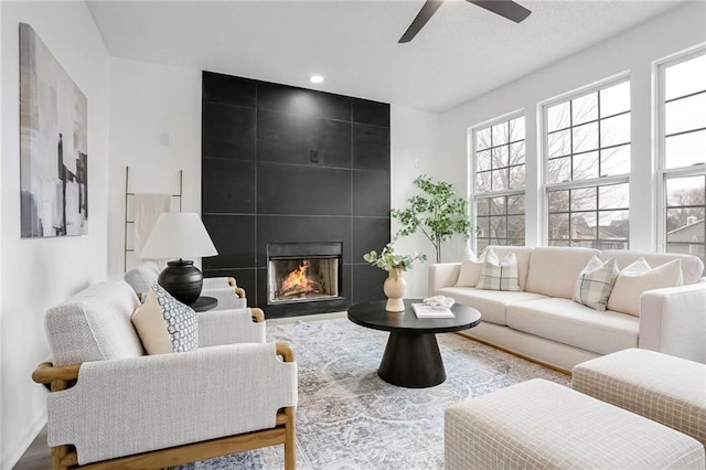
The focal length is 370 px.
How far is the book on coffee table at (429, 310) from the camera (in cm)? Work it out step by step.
Edges: (413, 310), (452, 311)
Real size ≈ 27.6 cm
Apparent size = √((452 - 413)² + (311 - 310)²) = 39 px
Depth = focal length · real size / apparent size = 370 · 27.6 / 39 = 261.8 cm
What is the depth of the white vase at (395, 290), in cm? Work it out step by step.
Edges: (395, 268), (395, 313)
Real size ≈ 32.9 cm
Apparent size = 313 - 268 = 45 px
Depth = focal length · real size / apparent size = 370 · 32.9 / 45 = 270.5 cm
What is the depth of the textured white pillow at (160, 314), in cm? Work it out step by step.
Edges: (155, 282), (155, 354)
Real size ≈ 31.1 cm
Apparent size = 354 - 282 = 72 px
Depth = focal length · real size / apparent size = 370 · 31.1 / 72 = 159.8 cm
